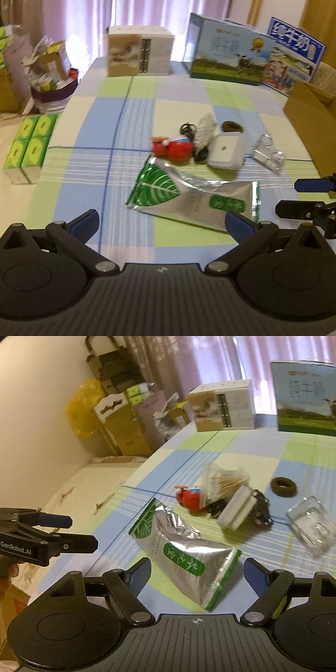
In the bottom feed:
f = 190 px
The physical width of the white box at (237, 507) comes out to thirty-two millimetres.
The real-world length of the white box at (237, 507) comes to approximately sixty-six millimetres.
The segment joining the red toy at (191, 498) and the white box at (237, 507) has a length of ninety-six millimetres.
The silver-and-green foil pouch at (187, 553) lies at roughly two hundred thirty-eight millimetres from the camera.
